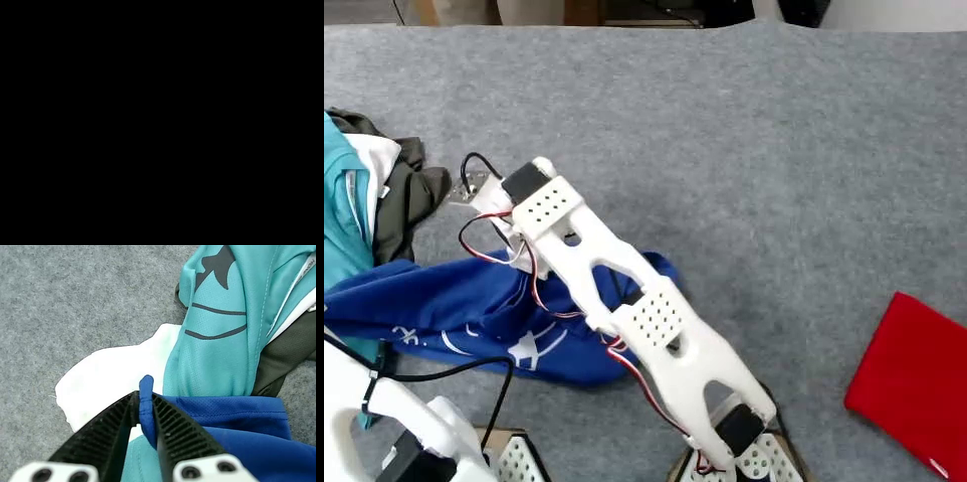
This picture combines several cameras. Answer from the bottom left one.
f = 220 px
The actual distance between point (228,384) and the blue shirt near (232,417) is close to 23 mm.
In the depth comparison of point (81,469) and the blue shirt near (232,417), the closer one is point (81,469).
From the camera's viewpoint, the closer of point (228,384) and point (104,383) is point (228,384).
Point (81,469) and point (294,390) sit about 198 mm from each other.
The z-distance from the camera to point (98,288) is 233 mm.
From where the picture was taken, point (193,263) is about 181 mm away.
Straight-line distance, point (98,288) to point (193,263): 102 mm.
